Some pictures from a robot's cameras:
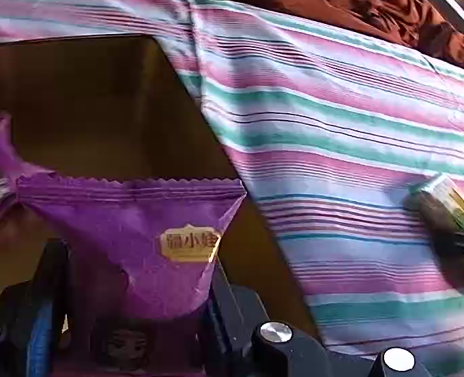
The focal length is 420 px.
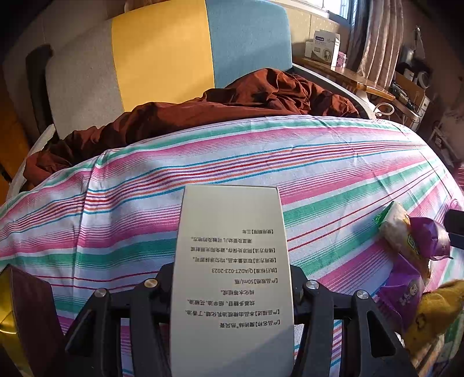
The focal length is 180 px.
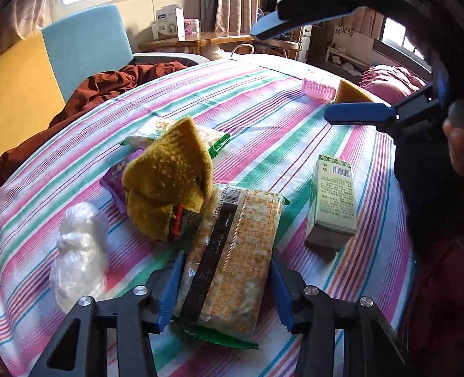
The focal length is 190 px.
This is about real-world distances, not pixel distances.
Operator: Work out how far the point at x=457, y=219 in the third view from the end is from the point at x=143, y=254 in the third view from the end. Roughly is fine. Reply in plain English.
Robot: Straight line: 29 cm.
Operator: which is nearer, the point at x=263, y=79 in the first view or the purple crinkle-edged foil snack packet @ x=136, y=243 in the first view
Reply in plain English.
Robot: Going with the purple crinkle-edged foil snack packet @ x=136, y=243 in the first view.
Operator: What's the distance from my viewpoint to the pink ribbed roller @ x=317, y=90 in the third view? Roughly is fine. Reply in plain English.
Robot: Close to 30 cm.
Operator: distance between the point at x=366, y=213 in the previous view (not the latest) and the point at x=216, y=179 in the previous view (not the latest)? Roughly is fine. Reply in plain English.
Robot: Approximately 16 cm.
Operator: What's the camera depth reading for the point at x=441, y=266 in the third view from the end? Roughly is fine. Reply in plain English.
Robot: It's about 29 cm away.
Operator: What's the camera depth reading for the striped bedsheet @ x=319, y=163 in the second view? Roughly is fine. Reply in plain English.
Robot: The depth is 18 cm.
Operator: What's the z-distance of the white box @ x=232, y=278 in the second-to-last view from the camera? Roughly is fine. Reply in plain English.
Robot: Somewhere near 7 cm.
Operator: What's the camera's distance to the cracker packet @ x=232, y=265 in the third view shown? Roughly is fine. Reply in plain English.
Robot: About 10 cm.
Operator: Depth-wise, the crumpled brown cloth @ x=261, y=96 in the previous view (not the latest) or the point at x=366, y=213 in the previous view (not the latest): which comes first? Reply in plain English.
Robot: The point at x=366, y=213 in the previous view (not the latest), by the look of it.
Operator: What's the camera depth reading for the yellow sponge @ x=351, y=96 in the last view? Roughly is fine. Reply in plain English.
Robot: The camera is 26 cm from the yellow sponge @ x=351, y=96 in the last view.
